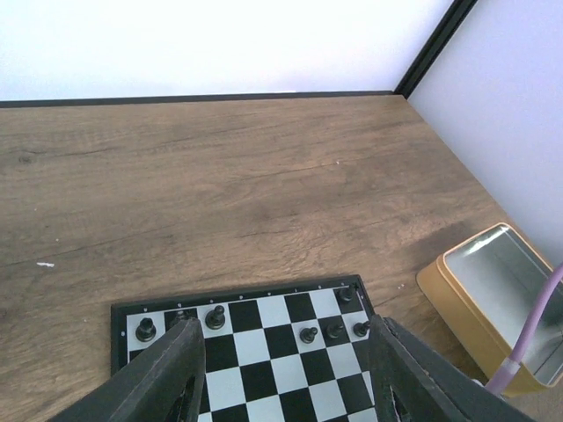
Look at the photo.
Measured point to point, the surface at <445, 91> and the surface at <354, 328> are 62.5 cm apart.
Measured point to point, the surface at <360, 32> and the surface at <313, 358> are 58.4 cm apart.
Measured point to point, the surface at <310, 239> and the surface at <364, 406> are 20.6 cm apart.
The surface at <354, 328> lies at roughly 38.5 cm from the camera.
